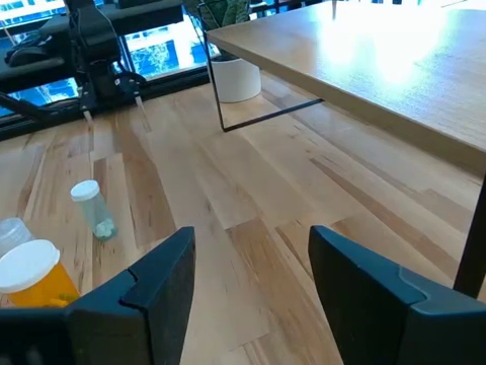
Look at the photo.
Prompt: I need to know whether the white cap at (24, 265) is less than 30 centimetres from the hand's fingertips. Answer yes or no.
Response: Yes

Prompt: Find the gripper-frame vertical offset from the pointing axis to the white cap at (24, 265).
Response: 8.2 centimetres down

